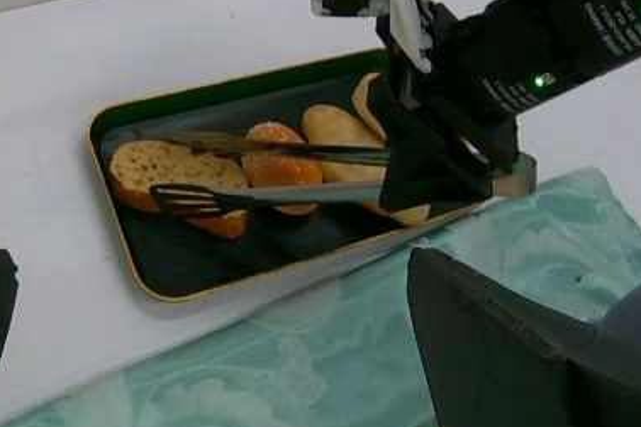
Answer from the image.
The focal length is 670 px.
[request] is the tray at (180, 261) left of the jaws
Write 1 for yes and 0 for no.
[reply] 1
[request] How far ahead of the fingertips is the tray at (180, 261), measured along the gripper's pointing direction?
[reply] 19.5 cm more.
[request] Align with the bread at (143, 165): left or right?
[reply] It's left for the bread at (143, 165).
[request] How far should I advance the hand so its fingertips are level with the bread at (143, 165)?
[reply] 26.1 cm in the pointing direction.
